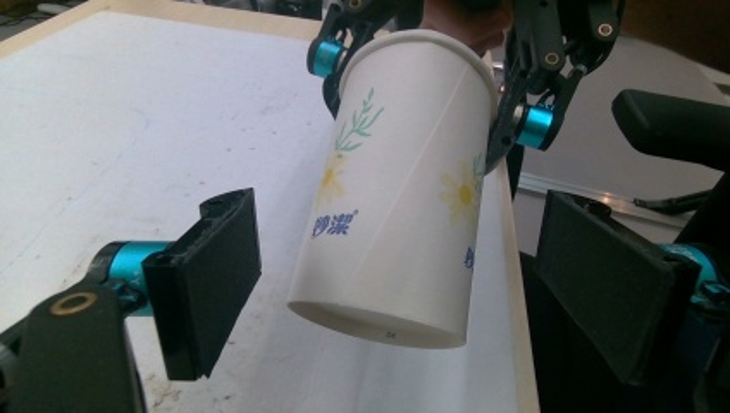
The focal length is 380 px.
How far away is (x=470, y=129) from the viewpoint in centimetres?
12.1

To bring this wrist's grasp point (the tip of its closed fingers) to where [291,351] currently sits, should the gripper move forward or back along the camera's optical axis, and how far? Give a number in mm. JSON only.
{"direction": "forward", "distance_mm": 86}

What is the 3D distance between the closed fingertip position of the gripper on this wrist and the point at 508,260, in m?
0.169

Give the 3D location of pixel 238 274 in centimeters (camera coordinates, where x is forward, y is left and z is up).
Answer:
(9.2, 3.1, -1.7)

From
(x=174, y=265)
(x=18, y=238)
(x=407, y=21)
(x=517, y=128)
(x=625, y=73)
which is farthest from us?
(x=625, y=73)

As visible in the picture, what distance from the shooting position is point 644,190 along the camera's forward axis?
3.953ft

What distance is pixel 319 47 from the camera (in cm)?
15.6

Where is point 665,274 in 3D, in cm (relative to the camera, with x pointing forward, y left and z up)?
(6.2, -5.0, -1.2)

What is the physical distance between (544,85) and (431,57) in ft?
0.216

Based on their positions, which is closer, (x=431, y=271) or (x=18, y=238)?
(x=431, y=271)

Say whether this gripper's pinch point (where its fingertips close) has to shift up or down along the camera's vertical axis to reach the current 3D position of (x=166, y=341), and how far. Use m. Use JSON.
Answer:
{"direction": "down", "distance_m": 0.019}

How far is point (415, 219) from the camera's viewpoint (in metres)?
0.086

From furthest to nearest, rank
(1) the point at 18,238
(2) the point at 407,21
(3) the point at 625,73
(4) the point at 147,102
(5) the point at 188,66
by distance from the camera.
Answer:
(3) the point at 625,73
(5) the point at 188,66
(4) the point at 147,102
(1) the point at 18,238
(2) the point at 407,21

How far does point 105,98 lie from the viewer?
0.346 meters

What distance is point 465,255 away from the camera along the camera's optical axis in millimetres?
93

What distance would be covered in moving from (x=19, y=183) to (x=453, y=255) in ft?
1.065

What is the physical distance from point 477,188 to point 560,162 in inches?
52.49

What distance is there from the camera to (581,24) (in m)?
0.153

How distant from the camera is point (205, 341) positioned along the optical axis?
0.077 metres

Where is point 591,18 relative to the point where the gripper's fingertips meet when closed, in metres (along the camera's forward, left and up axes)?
(0.033, -0.080, 0.082)

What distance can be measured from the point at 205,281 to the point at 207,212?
22 mm

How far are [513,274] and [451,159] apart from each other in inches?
6.44

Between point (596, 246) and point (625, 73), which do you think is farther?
point (625, 73)

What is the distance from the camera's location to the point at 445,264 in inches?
3.40

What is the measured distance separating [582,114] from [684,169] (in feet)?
1.311

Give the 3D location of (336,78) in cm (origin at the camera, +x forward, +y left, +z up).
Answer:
(15.7, 1.2, 5.4)

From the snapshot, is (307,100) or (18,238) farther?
(307,100)
